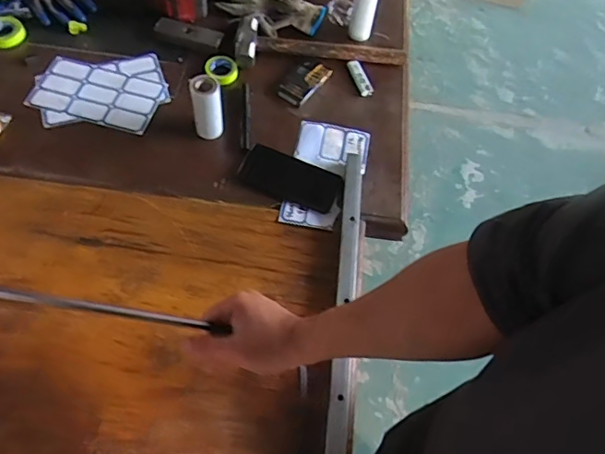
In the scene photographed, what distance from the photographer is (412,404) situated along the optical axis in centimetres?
142.6

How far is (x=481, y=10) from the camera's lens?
2.189m

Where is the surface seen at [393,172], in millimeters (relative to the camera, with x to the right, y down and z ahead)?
(149, -90, 851)

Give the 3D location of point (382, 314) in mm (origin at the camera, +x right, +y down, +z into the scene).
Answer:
(78, 85, 507)

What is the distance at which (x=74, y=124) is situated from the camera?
86.4cm

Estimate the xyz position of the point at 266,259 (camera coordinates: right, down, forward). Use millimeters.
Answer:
(-52, 48, 762)

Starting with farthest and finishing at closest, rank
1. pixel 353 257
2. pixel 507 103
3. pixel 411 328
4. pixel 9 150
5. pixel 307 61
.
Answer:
pixel 507 103, pixel 307 61, pixel 9 150, pixel 353 257, pixel 411 328

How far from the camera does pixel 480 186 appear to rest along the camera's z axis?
176.7cm

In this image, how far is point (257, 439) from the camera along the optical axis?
655 mm

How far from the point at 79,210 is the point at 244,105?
0.327m

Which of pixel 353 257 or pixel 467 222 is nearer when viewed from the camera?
pixel 353 257

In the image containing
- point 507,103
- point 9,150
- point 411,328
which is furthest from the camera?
point 507,103

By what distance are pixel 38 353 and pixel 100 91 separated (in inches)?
18.03

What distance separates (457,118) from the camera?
74.67 inches

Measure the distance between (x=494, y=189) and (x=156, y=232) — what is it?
131.3 centimetres

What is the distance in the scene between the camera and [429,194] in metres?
1.749

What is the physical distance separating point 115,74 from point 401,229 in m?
0.570

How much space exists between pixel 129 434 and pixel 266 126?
0.543 m

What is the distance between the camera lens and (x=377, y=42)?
38.88 inches

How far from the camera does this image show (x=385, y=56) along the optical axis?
95.7 cm

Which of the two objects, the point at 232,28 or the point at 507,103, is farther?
the point at 507,103

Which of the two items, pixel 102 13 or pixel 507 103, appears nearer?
pixel 102 13

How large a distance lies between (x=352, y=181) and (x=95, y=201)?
0.401 meters
